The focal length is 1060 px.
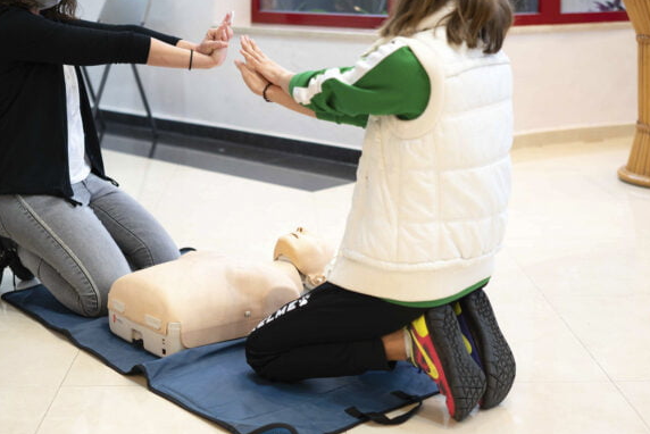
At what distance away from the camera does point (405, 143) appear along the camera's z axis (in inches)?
92.1

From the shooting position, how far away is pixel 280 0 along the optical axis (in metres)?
6.45

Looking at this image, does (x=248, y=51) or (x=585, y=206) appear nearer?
(x=248, y=51)

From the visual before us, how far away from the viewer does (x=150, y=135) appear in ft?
22.0

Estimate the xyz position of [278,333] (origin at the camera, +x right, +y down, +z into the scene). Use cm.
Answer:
(-11, 28, 255)

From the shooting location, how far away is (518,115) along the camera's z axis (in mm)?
6076

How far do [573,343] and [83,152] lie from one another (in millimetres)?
1592

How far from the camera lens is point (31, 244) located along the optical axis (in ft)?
10.3

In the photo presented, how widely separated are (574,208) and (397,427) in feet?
8.08

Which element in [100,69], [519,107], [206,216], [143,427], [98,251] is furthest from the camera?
[100,69]

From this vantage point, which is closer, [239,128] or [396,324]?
[396,324]

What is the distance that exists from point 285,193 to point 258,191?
138 millimetres

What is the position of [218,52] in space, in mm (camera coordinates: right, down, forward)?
(-316, -488, 3147)

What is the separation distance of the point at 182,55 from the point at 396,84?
997 mm

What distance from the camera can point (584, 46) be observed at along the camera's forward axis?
20.7ft

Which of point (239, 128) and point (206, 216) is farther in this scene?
point (239, 128)

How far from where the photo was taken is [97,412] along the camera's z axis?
250 cm

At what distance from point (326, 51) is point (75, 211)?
9.87 feet

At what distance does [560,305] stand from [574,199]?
5.23 feet

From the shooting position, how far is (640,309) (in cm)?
327

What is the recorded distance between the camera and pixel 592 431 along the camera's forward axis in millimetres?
2407

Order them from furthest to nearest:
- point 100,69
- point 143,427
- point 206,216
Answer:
point 100,69, point 206,216, point 143,427

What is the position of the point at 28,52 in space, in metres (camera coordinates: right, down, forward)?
(-0.84, -0.47, 3.01)
